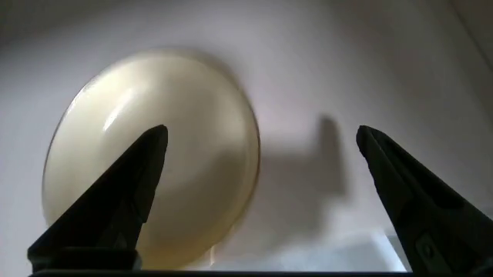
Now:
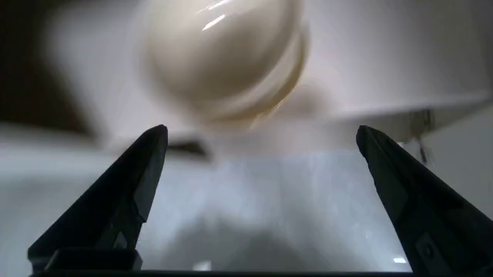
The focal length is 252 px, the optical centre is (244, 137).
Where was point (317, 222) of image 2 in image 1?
out of view
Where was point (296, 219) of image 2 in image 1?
out of view
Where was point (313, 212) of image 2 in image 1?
out of view
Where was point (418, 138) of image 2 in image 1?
hidden
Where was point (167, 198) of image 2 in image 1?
out of view
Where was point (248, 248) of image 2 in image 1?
out of view
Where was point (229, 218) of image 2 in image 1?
out of view
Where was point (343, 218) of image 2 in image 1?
out of view
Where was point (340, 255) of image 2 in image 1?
out of view
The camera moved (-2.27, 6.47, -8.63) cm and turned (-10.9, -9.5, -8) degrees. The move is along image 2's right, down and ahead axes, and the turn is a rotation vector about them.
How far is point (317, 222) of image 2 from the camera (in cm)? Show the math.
Same point in image 1: out of view, so can't triangulate
Estimated depth ≈ 62.9 cm
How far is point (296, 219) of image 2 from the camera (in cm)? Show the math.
Same point in image 1: out of view, so can't triangulate
Estimated depth ≈ 64.6 cm
